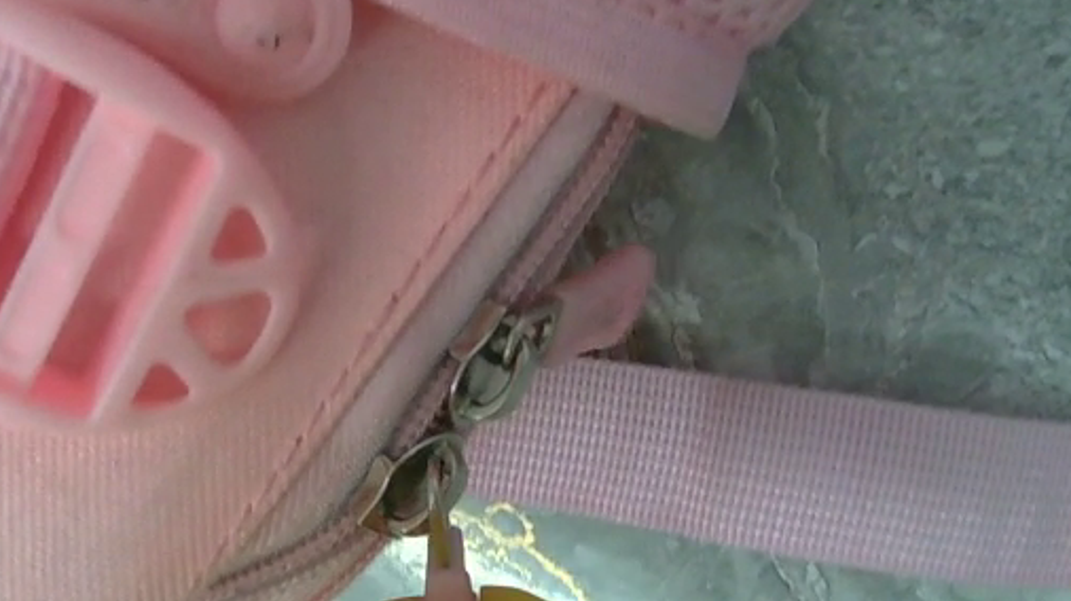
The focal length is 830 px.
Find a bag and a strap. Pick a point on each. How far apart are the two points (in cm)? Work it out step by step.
Bag: at (195, 140), depth: about 6.3 cm
Strap: at (834, 479), depth: about 12.7 cm
Gap across the image: about 8.8 cm
Depth gap = 12.7 - 6.3 = 6.4 cm
Straight-line distance = sqrt(gap across the image^2 + depth gap^2) = sqrt(8.8^2 + 6.4^2) = 10.9 cm
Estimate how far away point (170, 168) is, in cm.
6.4
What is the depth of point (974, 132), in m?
0.119
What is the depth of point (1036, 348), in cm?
12.2
